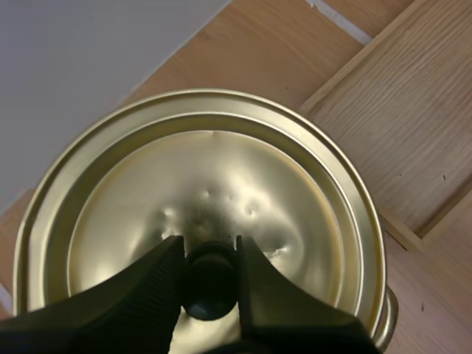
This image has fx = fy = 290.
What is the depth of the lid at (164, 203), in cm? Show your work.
Physical span ≈ 15.7 cm
Edges: (34, 196), (377, 217)
Span in the image = √((377 - 34)² + (217 - 196)²) = 344 px
Distance from the camera = focal length × physical span / span in the image = 290 × 15.7 / 344 = 13.2 cm
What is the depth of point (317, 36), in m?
0.302
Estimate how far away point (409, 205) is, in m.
0.255
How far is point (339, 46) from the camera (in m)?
0.297
